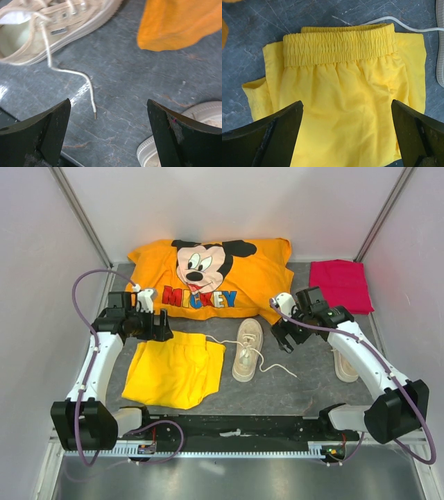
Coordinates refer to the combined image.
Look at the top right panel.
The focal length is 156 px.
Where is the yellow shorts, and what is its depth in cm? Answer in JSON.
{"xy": [346, 80], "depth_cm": 26.8}
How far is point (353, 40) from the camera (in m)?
0.246
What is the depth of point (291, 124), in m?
0.117
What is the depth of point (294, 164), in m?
0.269
